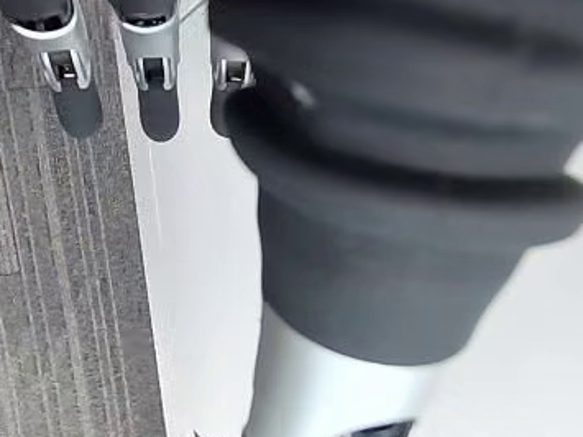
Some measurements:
The actual distance between the surface at [409, 391] and the surface at [293, 357] is close to 1.6 cm.
Seen from the camera, the surface at [539, 184] lies at a depth of 6.0 cm.
In the comparison between the surface at [289, 82] and the surface at [94, 193], the closer to the camera is the surface at [289, 82].
In this image, the depth of the surface at [409, 391] is roughly 6.7 cm.
Seen from the camera, the surface at [293, 357] lies at a depth of 6.3 cm.
Looking through the camera, the surface at [332, 110] is about 5.4 cm away.
The camera sees the surface at [434, 188] at a depth of 5.5 cm.
